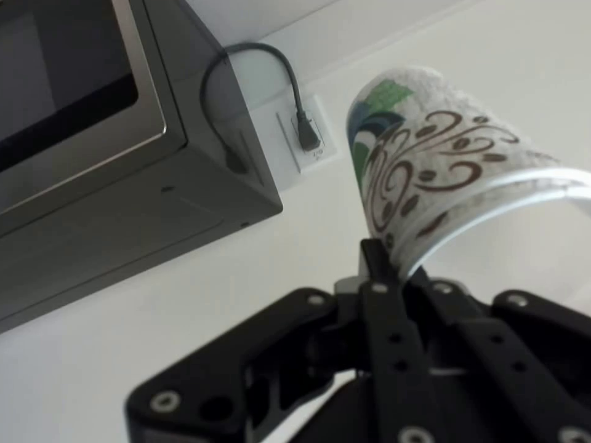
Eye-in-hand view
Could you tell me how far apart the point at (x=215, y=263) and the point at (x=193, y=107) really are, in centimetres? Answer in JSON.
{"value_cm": 32.4}

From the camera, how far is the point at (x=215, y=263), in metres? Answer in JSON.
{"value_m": 0.716}

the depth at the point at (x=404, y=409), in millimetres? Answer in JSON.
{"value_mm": 74}

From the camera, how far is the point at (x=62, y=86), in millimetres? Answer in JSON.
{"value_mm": 404}

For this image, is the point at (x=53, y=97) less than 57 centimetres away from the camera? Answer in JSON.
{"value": true}

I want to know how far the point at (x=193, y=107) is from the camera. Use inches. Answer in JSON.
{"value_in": 17.6}

